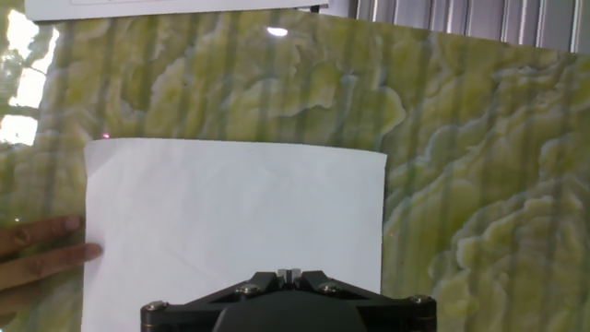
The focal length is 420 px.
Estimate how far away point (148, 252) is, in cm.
41.6
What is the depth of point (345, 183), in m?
0.429
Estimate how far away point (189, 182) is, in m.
0.418
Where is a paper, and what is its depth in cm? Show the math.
Location: (212, 211)
Endpoints: (86, 234), (381, 239)
Size in pixels = √((381 − 86)² + (239 − 234)²) = 295 px
Actual size ≈ 29.6 cm
Distance from the camera = focal length × actual size ÷ size in pixels = 420 × 29.6 ÷ 295 = 42.1 cm
